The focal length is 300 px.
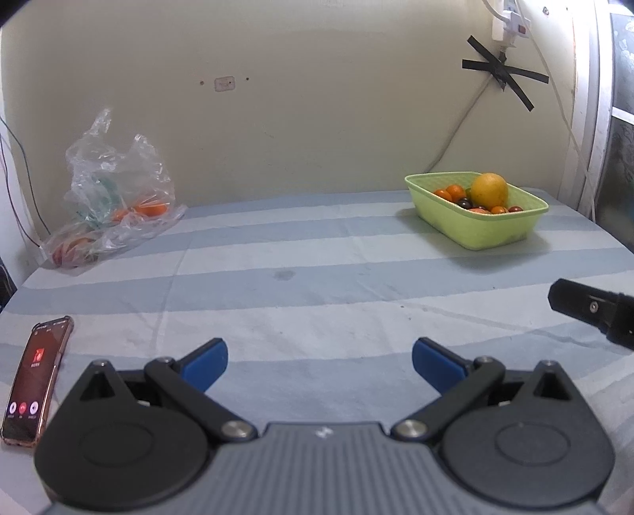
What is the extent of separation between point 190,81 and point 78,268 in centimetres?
35.6

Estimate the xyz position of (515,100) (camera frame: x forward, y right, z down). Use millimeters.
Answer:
(426, 386, -348)

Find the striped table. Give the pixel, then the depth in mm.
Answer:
(317,285), 290 mm

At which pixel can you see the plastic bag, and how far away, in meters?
[113,206], 0.406 meters

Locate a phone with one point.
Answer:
(36, 382)

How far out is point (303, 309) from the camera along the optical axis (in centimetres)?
26.3

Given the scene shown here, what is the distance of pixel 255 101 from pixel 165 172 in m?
0.20

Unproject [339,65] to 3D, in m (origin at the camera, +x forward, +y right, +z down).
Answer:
(0.394, 0.025, -0.337)

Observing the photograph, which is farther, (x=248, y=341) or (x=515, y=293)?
(x=515, y=293)

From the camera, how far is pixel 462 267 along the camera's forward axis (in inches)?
11.85

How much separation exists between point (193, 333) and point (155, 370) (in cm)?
17.7

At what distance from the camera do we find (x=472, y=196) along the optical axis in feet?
1.27

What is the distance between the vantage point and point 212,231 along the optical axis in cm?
41.2

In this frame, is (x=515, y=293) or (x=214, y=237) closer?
(x=515, y=293)

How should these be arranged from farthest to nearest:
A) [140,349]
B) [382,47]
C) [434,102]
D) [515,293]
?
[434,102] → [382,47] → [515,293] → [140,349]

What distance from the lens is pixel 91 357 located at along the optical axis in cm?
21.2

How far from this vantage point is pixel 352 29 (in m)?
0.35

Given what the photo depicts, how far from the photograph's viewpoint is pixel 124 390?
6.5cm

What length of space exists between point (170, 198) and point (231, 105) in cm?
19.2

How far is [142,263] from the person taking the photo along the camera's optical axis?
0.35m
